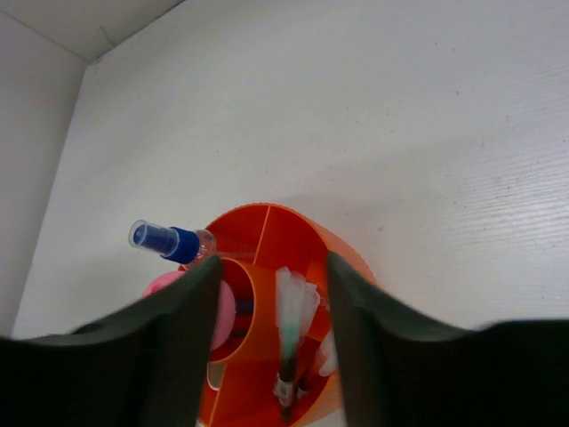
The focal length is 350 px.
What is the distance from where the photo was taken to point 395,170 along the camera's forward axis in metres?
0.30

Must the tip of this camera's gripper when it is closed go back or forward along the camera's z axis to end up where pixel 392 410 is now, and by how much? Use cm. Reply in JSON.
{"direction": "back", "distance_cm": 8.7}

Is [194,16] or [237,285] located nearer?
[237,285]

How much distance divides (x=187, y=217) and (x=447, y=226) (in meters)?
0.30

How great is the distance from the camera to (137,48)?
2.160 feet

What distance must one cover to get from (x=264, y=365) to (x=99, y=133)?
579 mm

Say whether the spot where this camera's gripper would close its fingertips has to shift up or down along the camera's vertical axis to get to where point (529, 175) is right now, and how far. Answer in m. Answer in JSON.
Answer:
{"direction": "up", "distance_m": 0.047}

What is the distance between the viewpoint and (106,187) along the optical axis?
22.31 inches

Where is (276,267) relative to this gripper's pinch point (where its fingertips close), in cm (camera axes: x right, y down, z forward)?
(-0.2, 1.7, 9.7)

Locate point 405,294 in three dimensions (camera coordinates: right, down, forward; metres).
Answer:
(0.091, 0.060, 0.265)

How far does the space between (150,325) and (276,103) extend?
1.189 ft

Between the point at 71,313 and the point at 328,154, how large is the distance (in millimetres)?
448

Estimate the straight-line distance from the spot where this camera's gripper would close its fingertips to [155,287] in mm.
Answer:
76

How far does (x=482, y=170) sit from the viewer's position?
261 mm

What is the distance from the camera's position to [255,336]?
19.4 cm

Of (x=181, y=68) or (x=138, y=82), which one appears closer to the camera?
(x=181, y=68)

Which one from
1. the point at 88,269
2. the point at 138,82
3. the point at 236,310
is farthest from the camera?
the point at 138,82

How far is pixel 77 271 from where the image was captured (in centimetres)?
53.9

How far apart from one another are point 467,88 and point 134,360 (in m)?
0.31

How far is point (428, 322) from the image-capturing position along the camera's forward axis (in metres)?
0.08

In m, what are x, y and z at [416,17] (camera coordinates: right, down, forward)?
(0.125, -0.190, 0.333)

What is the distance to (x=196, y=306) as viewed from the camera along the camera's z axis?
0.10 meters

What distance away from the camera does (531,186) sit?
0.24 metres

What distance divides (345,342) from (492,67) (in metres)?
0.28

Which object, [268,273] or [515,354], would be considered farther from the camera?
[268,273]

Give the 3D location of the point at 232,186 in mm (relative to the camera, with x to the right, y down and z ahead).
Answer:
(-62, -34, 404)

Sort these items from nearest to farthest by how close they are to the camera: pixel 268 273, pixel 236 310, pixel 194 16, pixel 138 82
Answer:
pixel 236 310, pixel 268 273, pixel 194 16, pixel 138 82
